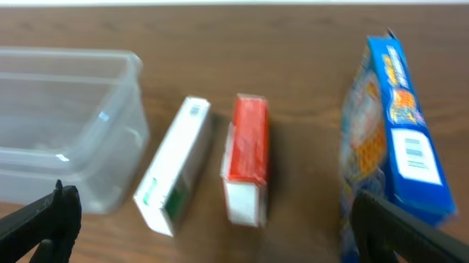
the blue box at (390, 167) L/R	right
axial distance tip to the container at (47, 122)	9.3 inches
gripper lateral delta to the container at (47, 122)	left: 8.5 inches
